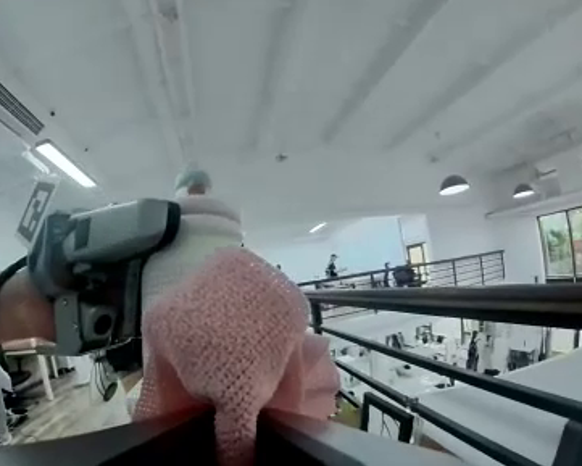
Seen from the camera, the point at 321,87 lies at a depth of 343 cm.
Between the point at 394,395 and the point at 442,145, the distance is 548 cm.
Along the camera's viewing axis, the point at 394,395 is 81 cm out.
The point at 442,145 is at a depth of 488 cm.
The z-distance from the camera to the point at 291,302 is 10 cm.
